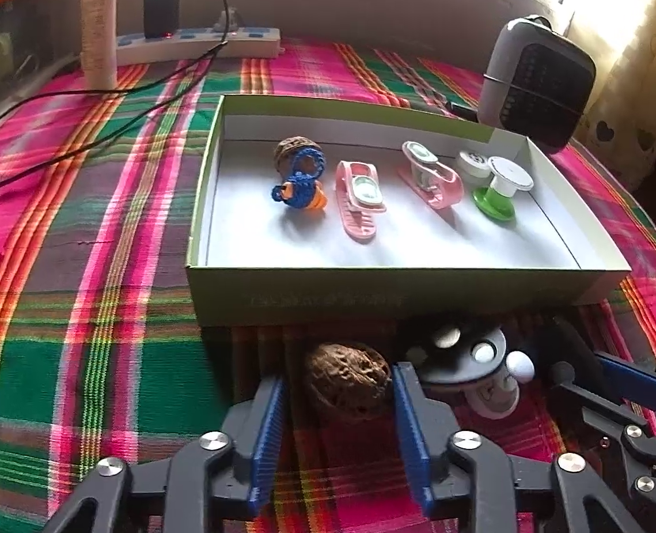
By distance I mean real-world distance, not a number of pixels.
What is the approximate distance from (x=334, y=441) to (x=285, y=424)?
1.8 centimetres

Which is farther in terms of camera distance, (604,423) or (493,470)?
(604,423)

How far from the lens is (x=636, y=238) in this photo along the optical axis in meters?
0.27

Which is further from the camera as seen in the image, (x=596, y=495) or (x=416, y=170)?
(x=416, y=170)

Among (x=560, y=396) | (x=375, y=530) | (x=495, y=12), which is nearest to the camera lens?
(x=375, y=530)

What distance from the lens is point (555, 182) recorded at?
0.22m

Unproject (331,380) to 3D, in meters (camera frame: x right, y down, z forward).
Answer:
(0.001, 0.034, 0.104)

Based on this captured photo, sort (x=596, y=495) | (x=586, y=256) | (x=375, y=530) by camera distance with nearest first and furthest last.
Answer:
1. (x=596, y=495)
2. (x=375, y=530)
3. (x=586, y=256)

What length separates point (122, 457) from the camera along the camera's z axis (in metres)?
0.10

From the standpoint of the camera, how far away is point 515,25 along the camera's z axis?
0.24 metres

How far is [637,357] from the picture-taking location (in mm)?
163

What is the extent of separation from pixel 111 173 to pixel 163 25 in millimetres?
282

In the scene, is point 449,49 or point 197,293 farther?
point 449,49

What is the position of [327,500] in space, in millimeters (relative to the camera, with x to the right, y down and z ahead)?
(-1, 78, 100)

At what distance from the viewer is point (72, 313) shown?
0.415 feet

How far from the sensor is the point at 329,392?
0.10 m

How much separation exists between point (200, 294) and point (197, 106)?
0.21 meters

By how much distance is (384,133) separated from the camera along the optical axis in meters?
0.24

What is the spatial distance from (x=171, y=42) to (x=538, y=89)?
39.7 centimetres

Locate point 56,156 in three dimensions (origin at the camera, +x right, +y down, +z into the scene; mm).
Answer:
(-198, -82, 194)

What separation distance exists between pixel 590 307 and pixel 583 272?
5.6 centimetres

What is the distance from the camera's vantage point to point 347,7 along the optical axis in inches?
18.28

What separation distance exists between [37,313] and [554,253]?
0.30 meters
